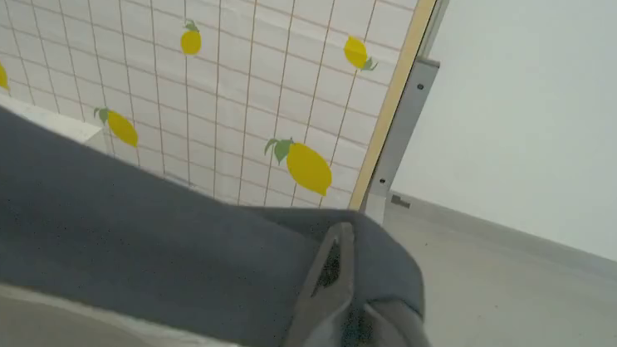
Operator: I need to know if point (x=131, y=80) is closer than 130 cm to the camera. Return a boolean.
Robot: True
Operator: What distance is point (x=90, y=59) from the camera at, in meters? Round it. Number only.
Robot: 0.64
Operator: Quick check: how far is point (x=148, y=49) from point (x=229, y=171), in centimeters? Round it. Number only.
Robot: 22
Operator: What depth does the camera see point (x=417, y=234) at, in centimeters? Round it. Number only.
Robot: 86
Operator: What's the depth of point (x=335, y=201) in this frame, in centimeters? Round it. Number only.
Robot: 66
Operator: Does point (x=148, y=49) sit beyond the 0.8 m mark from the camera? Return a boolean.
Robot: False
